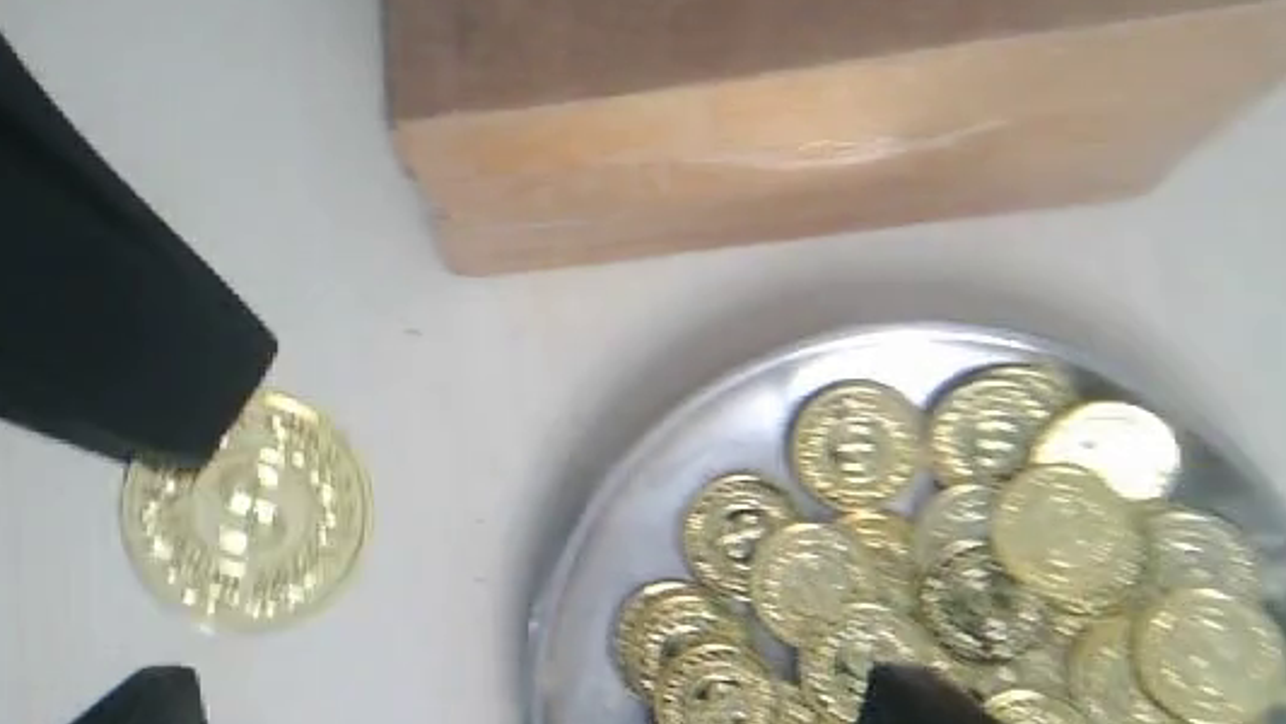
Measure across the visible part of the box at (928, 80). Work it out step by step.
True size ≈ 19.0 cm
Opposite edges: (389, 80), (1277, 80)
Apparent size = 1277 - 389 = 888 px
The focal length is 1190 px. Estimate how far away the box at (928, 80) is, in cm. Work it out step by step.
Depth = focal length · true size / apparent size = 1190 · 19.0 / 888 = 25.5 cm
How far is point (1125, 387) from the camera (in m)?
0.305
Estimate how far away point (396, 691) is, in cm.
33.2
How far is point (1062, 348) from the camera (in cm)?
30.9
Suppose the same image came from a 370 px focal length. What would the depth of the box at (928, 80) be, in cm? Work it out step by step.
Depth = focal length · true size / apparent size = 370 · 19.0 / 888 = 7.9 cm
